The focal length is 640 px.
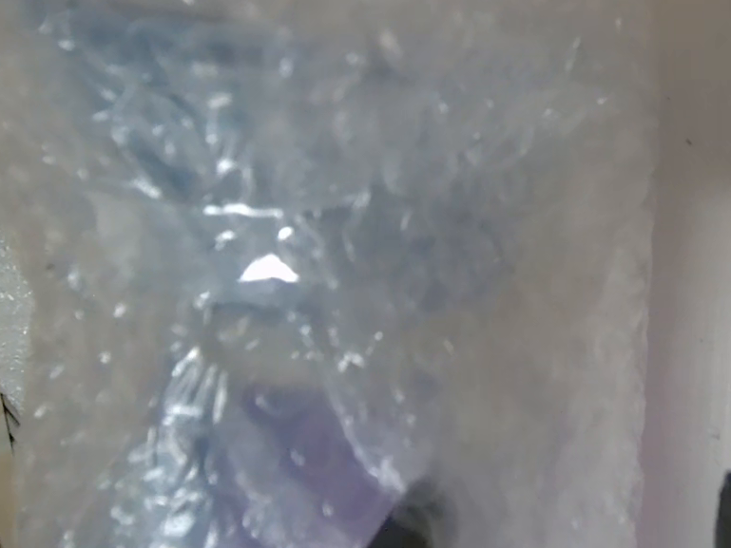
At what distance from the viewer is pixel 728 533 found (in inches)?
3.28

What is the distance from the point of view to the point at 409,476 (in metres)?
0.105

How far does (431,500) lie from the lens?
104 mm

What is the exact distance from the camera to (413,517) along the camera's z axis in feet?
0.304

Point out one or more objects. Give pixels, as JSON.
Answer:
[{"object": "wrap", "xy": [283, 86]}]

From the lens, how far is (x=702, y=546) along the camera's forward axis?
5.77 inches

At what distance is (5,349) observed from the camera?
53.1 cm
